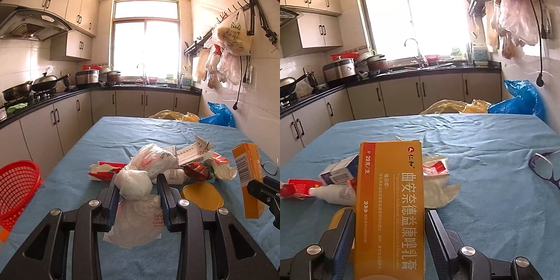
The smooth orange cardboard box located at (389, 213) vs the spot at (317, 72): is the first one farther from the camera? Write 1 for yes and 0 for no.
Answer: 0
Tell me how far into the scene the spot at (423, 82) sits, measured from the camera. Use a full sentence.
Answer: The camera is separated from the spot at (423, 82) by 158.9 cm.
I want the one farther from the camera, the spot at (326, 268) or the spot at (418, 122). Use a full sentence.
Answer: Of the spot at (326, 268) and the spot at (418, 122), the more distant from the viewpoint is the spot at (418, 122).
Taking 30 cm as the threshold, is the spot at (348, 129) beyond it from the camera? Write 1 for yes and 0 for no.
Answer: 1
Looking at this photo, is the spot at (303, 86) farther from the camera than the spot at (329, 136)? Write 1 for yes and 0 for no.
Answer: 1
